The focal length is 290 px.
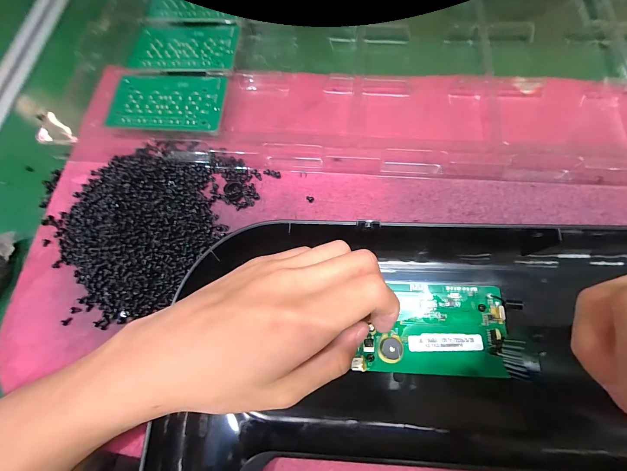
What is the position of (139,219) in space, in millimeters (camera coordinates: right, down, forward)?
(-136, -13, 225)

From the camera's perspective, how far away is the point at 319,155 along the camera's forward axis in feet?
0.836

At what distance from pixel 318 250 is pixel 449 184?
0.462ft

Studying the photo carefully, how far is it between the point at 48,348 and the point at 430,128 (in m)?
0.360

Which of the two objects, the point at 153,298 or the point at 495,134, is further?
the point at 495,134

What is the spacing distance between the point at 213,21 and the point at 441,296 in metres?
0.343

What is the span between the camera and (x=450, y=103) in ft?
0.879

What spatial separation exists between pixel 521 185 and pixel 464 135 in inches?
2.49

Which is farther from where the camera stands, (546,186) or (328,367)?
(546,186)

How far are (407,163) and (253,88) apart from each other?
0.527 ft

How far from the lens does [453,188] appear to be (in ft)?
0.793

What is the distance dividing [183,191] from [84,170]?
99 millimetres

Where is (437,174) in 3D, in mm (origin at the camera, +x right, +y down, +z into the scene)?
(105, -51, 246)

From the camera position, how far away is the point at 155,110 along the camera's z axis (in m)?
0.262

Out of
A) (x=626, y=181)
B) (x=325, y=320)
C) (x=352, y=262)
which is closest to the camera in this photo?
(x=325, y=320)

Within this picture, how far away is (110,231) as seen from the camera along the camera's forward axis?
22.1cm

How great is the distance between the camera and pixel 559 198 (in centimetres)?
23.5

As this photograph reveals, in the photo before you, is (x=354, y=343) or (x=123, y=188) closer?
(x=354, y=343)

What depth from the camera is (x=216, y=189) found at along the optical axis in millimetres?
251

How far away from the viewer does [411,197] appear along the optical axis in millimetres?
241

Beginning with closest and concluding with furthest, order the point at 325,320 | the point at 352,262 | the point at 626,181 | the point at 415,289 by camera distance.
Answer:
the point at 325,320 → the point at 352,262 → the point at 415,289 → the point at 626,181

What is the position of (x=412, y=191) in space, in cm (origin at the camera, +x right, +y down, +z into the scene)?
(8.4, -3.7, 24.3)

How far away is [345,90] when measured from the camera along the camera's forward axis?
27.2cm
